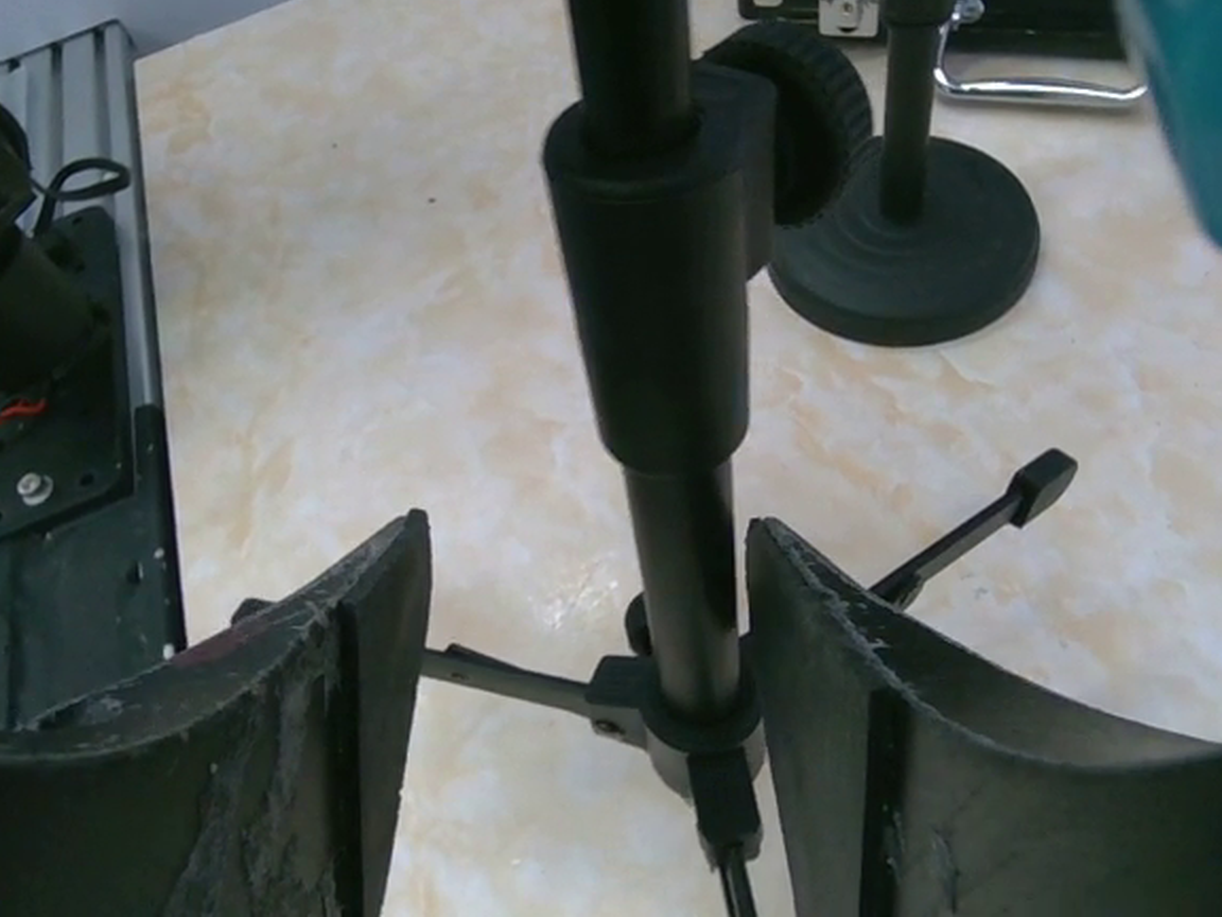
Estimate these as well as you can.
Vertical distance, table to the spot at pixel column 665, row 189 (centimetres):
23.6
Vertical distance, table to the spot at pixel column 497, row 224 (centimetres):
0.0
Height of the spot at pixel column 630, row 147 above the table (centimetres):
23.8
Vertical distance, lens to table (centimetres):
29.4
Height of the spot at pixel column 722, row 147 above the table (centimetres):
23.6
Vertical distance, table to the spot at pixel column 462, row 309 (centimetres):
0.0
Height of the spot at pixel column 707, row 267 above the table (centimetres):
22.7
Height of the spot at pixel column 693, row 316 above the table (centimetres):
22.1
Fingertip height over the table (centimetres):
16.3
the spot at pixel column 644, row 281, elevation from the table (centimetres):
22.7
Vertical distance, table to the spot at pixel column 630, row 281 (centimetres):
22.8
